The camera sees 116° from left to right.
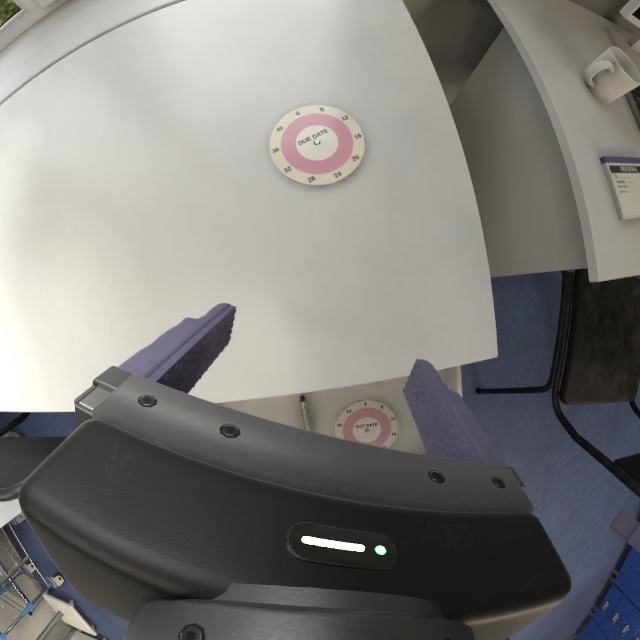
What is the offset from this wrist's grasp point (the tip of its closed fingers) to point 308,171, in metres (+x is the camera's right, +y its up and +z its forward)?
(-0.014, 0.182, 0.135)

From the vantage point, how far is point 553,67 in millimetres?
302

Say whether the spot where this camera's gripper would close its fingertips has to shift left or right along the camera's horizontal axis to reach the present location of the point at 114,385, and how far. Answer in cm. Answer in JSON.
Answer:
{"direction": "left", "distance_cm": 6.1}

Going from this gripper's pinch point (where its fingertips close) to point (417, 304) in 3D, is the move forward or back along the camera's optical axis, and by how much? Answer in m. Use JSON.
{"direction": "forward", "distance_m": 0.148}

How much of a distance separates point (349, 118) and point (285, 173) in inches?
4.07

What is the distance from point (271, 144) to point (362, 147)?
0.339 ft

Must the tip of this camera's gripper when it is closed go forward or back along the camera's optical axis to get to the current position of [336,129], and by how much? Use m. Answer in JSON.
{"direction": "forward", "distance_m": 0.131}

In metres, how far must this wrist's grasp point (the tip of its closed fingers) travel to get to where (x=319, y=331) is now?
0.151

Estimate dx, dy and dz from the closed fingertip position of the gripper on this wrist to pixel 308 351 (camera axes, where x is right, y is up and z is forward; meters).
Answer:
(-0.014, -0.015, 0.152)

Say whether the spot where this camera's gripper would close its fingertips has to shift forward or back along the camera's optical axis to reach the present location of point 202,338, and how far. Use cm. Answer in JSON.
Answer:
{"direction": "back", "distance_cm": 5.7}

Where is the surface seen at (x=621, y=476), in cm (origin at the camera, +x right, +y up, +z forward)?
(60.9, -31.6, 36.9)

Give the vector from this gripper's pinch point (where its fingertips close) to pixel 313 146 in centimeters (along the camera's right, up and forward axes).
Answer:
(-0.9, 21.3, 13.3)

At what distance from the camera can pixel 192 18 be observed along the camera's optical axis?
30.3cm

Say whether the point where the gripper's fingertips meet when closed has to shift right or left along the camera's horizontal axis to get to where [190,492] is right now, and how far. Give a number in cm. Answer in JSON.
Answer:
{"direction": "left", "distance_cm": 2.4}

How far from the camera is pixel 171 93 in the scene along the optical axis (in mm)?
314

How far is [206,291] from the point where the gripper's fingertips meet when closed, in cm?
20.2

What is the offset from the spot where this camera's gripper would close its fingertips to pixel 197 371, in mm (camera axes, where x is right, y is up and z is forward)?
(-56, -4, -53)

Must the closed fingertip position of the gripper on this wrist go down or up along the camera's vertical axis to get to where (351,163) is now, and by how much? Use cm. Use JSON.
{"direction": "up", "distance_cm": 19.2}

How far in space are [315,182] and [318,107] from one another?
101mm

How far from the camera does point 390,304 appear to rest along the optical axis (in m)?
0.333
